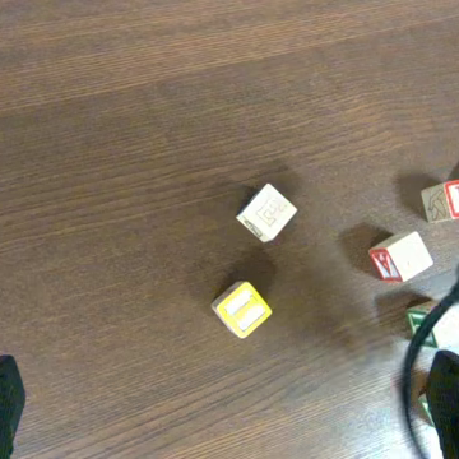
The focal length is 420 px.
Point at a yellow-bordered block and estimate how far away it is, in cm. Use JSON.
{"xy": [242, 310], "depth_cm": 29.3}
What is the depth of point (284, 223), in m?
0.338
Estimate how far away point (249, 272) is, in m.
0.328
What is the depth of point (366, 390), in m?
0.333
